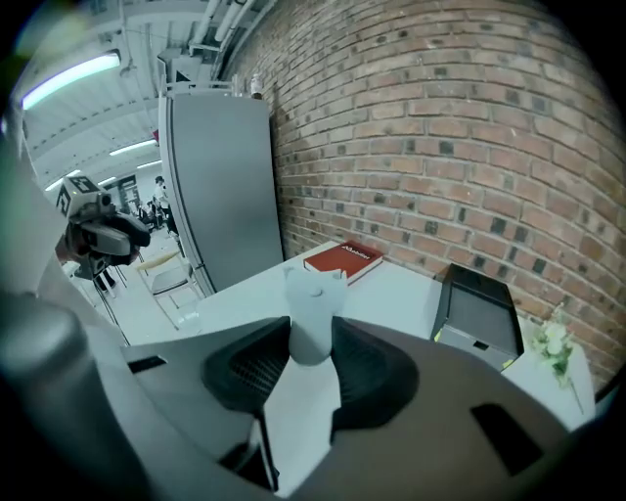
Are the camera and the tape measure at (311, 303) separated by more than 20 cm?
a: No b: Yes

a

what is distance between the tape measure at (311, 303) and point (380, 224)
a: 8.3 cm b: 27.2 cm c: 49.2 cm d: 15.0 cm

c

Does the gap between the lens and point (380, 224) exceed 40 cm?
a: No b: Yes

b

Who's farther from the camera here, point (318, 283) or point (245, 150)?
a: point (245, 150) b: point (318, 283)

a

